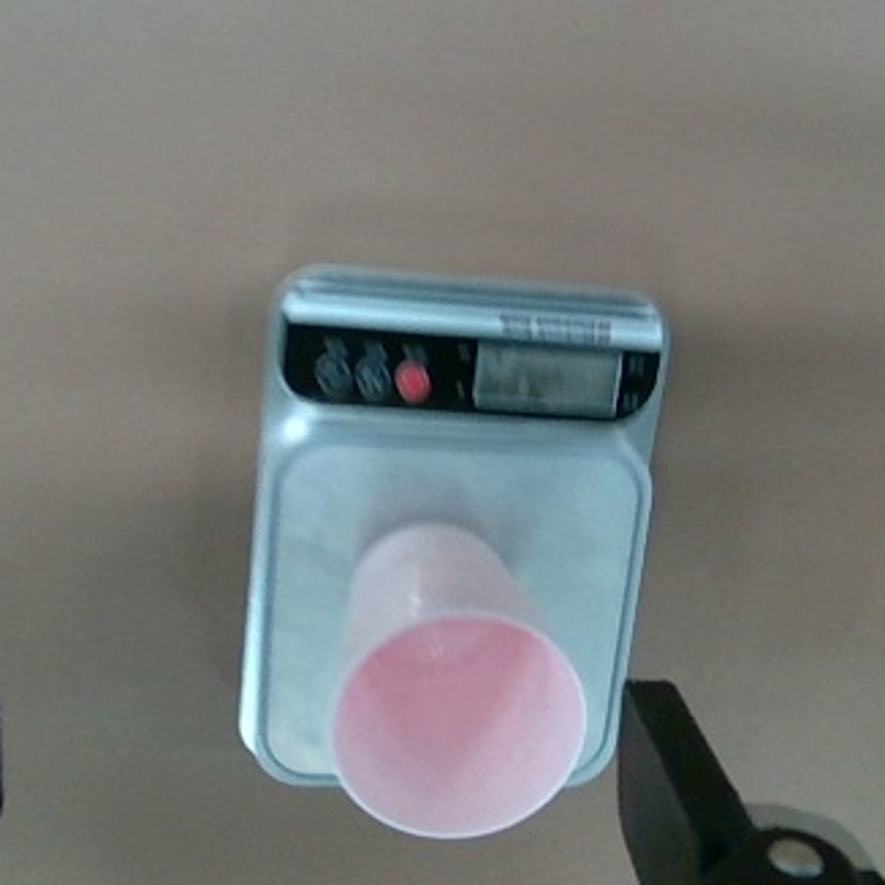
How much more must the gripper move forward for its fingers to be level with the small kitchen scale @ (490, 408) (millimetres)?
~231 mm
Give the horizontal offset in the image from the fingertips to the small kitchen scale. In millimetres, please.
right by 51 mm
